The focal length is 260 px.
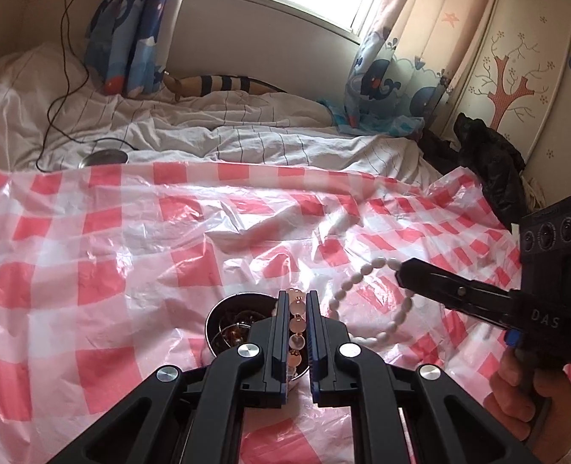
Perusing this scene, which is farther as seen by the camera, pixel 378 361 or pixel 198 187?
pixel 198 187

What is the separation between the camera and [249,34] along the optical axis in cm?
74.5

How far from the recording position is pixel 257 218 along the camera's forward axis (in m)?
0.38

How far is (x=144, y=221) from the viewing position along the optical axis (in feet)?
1.00

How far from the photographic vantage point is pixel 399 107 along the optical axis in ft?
3.75

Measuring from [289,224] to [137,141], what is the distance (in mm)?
374

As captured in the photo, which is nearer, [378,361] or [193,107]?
[378,361]

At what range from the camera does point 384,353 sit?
0.26m

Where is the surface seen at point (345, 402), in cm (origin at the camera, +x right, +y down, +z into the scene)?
(1.8, 5.2, 6.7)

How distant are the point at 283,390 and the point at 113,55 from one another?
758mm

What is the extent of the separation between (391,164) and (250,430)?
0.81m

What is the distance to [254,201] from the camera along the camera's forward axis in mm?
415

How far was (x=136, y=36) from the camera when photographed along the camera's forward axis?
1.478 feet

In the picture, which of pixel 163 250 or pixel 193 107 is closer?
pixel 163 250

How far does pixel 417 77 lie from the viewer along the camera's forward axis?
41.45 inches

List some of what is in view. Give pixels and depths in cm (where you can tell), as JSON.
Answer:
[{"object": "pink bead bracelet", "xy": [297, 324]}, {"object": "red-and-white checked sheet", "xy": [104, 253], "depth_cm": 24.2}, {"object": "small metal disc", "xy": [104, 156], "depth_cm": 38.6}, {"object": "white bedding", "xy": [252, 134], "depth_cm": 61.9}, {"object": "white bead strand", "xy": [363, 296]}, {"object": "dark bowl", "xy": [227, 322], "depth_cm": 23.1}]

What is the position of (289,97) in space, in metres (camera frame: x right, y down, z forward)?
(0.012, -0.496, 0.880)

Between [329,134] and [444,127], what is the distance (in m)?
1.09
